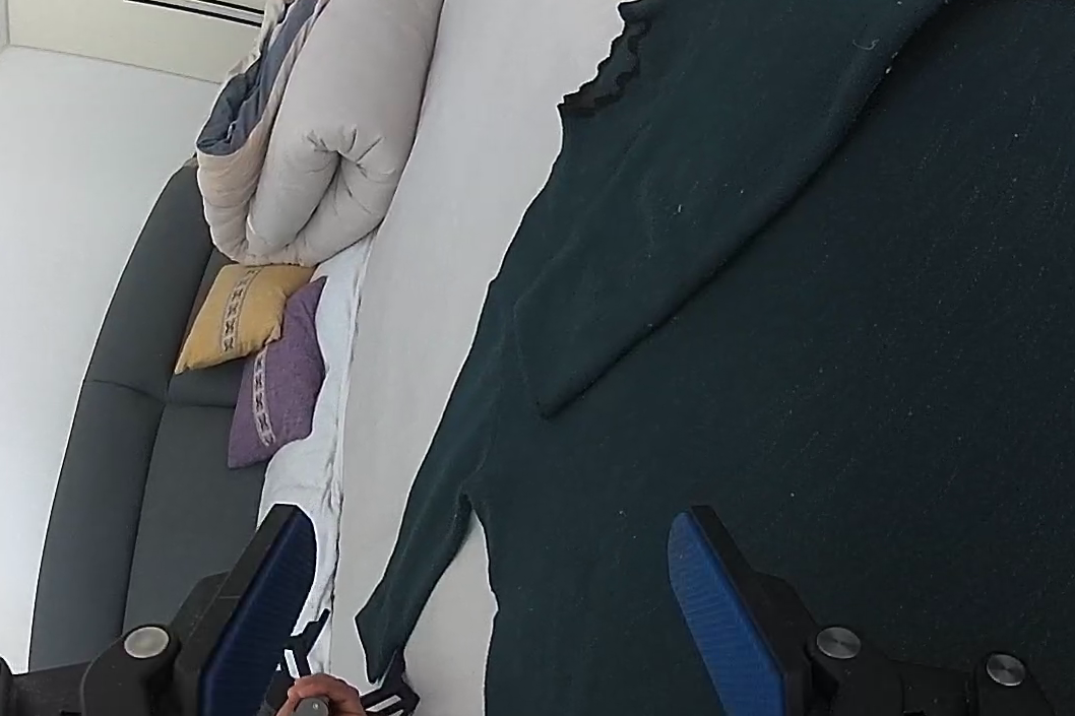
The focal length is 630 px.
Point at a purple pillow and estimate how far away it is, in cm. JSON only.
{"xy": [279, 388], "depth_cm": 151.7}
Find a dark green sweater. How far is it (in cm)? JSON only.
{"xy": [917, 250], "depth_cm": 19.5}
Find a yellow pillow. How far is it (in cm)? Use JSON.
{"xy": [240, 319], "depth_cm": 163.8}
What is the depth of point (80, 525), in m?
1.516
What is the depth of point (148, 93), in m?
2.364
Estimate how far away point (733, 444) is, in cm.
27.4
